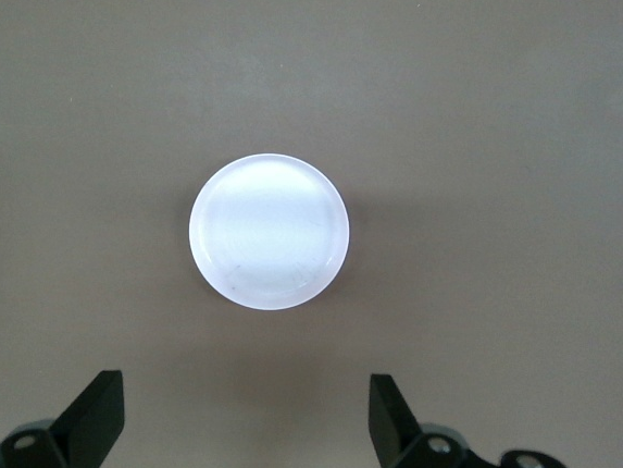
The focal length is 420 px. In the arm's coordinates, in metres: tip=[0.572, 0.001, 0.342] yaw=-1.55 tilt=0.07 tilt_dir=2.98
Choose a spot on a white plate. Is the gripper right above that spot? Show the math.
White plate: at (269, 231)
Spot straight below the gripper: (269, 227)
Gap right in the image ≈ -0.001 m
Gap up in the image ≈ -0.006 m
Image right, in the arm's axes = (cos(yaw), sin(yaw)) = (cos(-1.55), sin(-1.55)) = (0.021, -1.000)
Image up, in the arm's axes = (-sin(yaw), cos(yaw)) = (1.000, 0.021)
Move = gap right × image right + gap up × image up = -0.001 × (0.021, -1.000) + (-0.006) × (1.000, 0.021) = (-0.006, 0.001) m
New position = tip + move = (0.572, 0.001) + (-0.006, 0.001) = (0.566, 0.002) m
Length of the move = √((-0.006)² + 0.001²) = 0.006 m
Lined up (within 0.02 m)? 0.006 < 0.02, so yes
